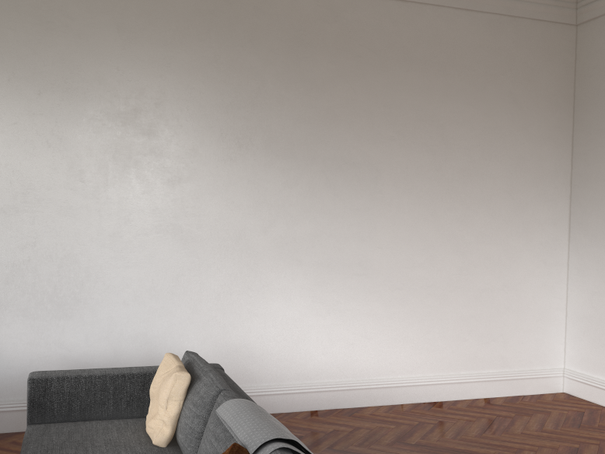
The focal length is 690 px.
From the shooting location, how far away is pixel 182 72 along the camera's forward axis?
5.63 meters

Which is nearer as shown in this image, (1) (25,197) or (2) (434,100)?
(1) (25,197)

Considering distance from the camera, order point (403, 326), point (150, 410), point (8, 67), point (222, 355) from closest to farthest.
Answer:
point (150, 410)
point (8, 67)
point (222, 355)
point (403, 326)

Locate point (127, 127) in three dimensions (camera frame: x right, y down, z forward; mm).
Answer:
(-1378, -781, 5495)

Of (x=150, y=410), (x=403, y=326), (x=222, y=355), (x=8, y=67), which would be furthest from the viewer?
(x=403, y=326)

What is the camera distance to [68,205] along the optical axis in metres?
5.36

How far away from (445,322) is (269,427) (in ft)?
12.9

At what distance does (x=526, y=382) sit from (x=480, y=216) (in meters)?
1.72

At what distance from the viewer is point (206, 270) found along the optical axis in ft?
18.7

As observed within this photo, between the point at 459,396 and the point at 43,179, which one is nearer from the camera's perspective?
the point at 43,179

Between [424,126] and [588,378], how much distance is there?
9.45 ft

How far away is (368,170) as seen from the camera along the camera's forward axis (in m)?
6.16

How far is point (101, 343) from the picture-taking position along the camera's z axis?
17.9 ft

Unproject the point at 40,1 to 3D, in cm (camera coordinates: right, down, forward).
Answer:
(-198, -169, 529)

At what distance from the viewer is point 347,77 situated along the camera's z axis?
6.09m

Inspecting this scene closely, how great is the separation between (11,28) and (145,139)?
4.09ft

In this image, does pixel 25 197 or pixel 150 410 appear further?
pixel 25 197

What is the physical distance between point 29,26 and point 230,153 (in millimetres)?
1777

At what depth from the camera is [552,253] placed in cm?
680

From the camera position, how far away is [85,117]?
5.39 meters

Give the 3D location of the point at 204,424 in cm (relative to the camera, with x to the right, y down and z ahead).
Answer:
(-50, 101, 350)

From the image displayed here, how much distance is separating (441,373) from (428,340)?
345 mm

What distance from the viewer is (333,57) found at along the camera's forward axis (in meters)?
6.04
